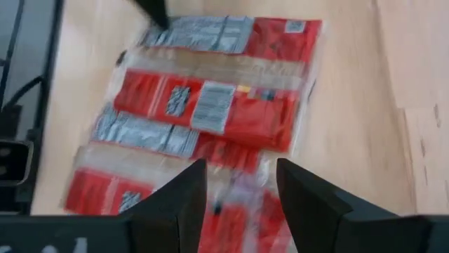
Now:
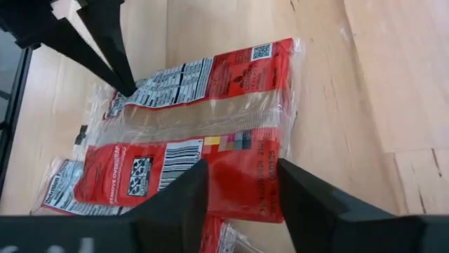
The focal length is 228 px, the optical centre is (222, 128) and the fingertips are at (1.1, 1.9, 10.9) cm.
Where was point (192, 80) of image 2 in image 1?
[232, 34]
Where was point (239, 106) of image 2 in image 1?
[269, 67]
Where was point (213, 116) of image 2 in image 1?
[247, 69]
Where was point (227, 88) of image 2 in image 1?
[262, 51]
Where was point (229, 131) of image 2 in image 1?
[258, 85]
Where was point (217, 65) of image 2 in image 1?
[256, 27]
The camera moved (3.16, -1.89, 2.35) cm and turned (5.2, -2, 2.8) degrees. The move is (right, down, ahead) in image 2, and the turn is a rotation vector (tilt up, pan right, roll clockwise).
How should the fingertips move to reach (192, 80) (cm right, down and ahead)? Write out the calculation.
Match in image 1: (232, 34)
Lens distortion: small
Corrected for the turn = (232, 34) rotated by (-5.2, 2, -2.8) degrees = (236, 57)
Disparity in x = 236 - 192 = 44 px
Pixels from centre = 236 - 222 = 14 px
Depth = (focal length × move right - pixels from centre × move ahead) / disparity = (228 × 3.16 - 14 × 2.35) / 44 = (720.48 - 32.9) / 44 = 687.58 / 44 = 15.6 cm
Right of the camera = (x - centre x) × depth / focal length = (192 - 222) × 15.6 / 228 = -2.1 cm
Down from the camera = (y - centre y) × depth / focal length = (80 - 128) × 15.6 / 228 = -3.3 cm
From the fingertips = (right, down, depth) - fingertips = (-2.1, -3.3, 15.6) - (1.1, 1.9, 10.9) = (-3.2, -5.2, 4.7) cm
Between the fingers? no
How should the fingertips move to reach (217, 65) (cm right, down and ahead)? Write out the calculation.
Match in image 1: (256, 27)
Lens distortion: small
Corrected for the turn = (256, 27) rotated by (-5.2, 2, -2.8) degrees = (258, 49)
Disparity in x = 258 - 217 = 41 px
Pixels from centre = 258 - 222 = 36 px
Depth = (focal length × move right - pixels from centre × move ahead) / disparity = (228 × 3.16 - 36 × 2.35) / 41 = (720.48 - 84.6) / 41 = 635.88 / 41 = 15.5 cm
Right of the camera = (x - centre x) × depth / focal length = (217 - 222) × 15.5 / 228 = -0.3 cm
Down from the camera = (y - centre y) × depth / focal length = (65 - 128) × 15.5 / 228 = -4.3 cm
From the fingertips = (right, down, depth) - fingertips = (-0.3, -4.3, 15.5) - (1.1, 1.9, 10.9) = (-1.4, -6.2, 4.6) cm
Between the fingers? no
